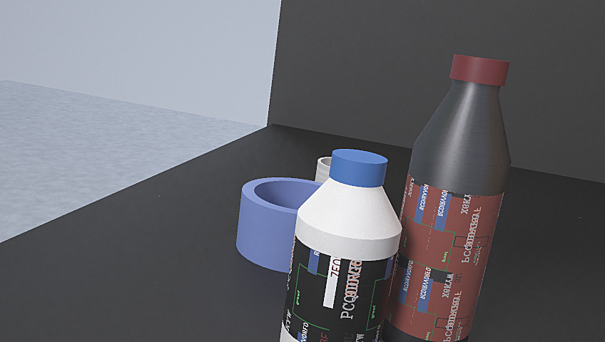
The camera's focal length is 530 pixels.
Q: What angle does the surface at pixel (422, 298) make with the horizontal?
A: Roughly 90 degrees.
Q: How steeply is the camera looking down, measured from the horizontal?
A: Roughly 15 degrees.
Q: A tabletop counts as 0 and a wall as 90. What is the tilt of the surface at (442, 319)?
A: Roughly 90 degrees.
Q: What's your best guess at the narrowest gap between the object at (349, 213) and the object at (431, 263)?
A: Roughly 0.008 metres.
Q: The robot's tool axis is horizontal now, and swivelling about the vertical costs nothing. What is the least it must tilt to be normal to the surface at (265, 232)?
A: Roughly 0 degrees.
